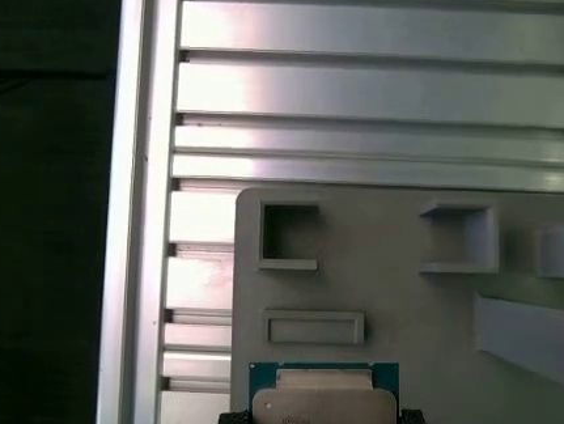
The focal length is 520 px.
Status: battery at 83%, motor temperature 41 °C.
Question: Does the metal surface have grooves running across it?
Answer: Yes, it does.

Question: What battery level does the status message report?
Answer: The battery level is reported as 83%.

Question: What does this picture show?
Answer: A computer processor-like chip with a metal lid is at the bottom edge, above a grey fixture with raised holders that rests on a grooved metal surface.

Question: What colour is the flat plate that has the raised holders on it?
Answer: Grey

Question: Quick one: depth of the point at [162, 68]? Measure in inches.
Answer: 12.8 in

